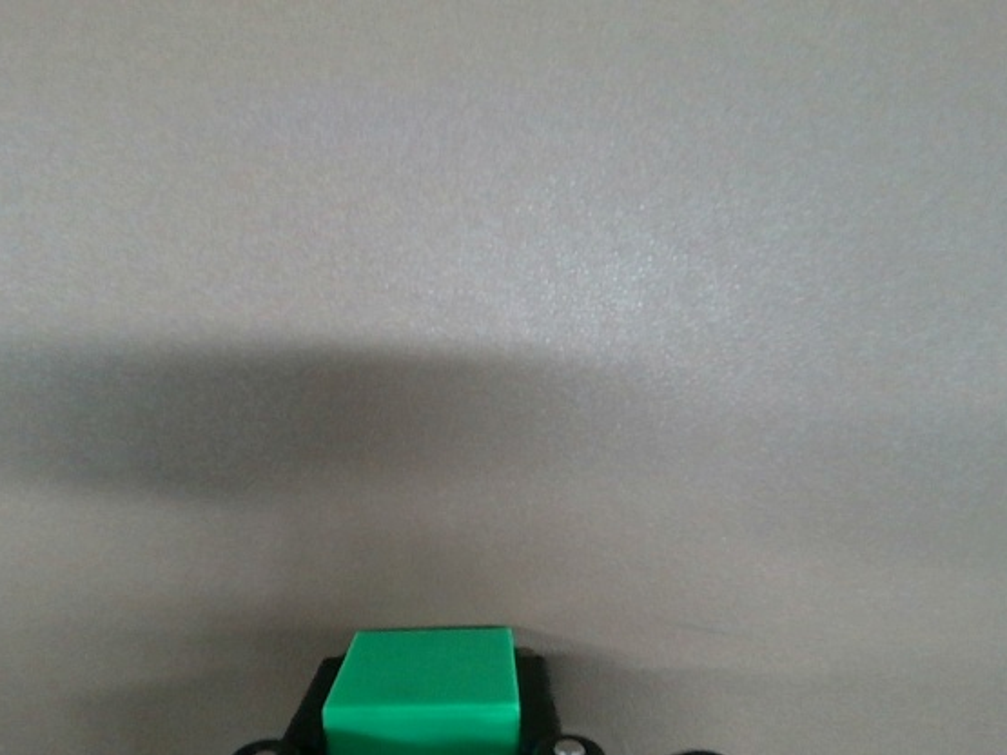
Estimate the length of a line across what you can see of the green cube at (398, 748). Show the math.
Actual span ~ 3.3 cm
Endpoints: (325, 748), (518, 748)
Apparent span = 518 - 325 = 193 px
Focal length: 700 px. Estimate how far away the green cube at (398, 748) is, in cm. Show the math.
Distance from the camera = focal length * actual span / apparent span = 700 * 3.3 / 193 = 12.0 cm
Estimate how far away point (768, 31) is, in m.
0.135
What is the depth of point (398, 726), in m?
0.121
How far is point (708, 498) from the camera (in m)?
0.148
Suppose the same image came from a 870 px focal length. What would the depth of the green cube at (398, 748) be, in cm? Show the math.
Distance from the camera = focal length * actual span / apparent span = 870 * 3.3 / 193 = 14.9 cm
